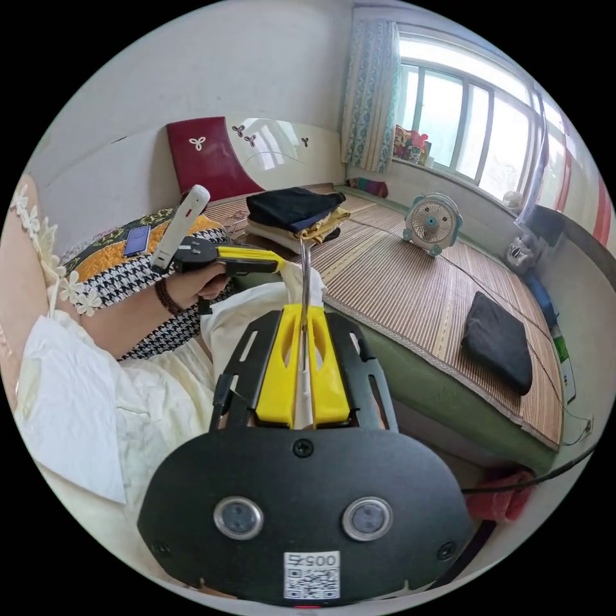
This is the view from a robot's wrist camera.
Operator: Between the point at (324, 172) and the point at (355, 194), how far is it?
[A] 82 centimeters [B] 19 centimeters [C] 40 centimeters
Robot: C
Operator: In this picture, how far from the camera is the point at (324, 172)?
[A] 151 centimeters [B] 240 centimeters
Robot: A
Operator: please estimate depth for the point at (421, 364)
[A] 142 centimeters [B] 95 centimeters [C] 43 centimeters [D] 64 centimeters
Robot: C
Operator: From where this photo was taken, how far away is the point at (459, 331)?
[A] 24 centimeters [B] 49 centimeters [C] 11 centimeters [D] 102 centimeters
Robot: B
